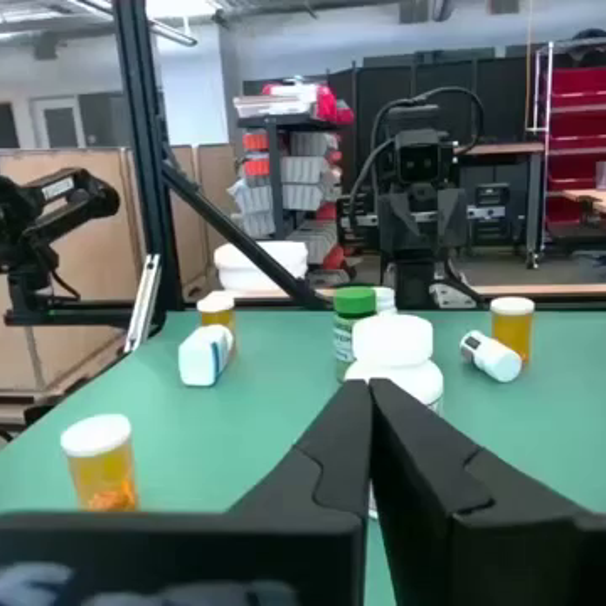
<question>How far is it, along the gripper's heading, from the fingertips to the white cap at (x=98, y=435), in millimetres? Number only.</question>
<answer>217</answer>
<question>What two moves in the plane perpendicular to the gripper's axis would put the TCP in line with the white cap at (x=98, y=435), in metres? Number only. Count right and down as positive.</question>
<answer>-0.156, 0.156</answer>
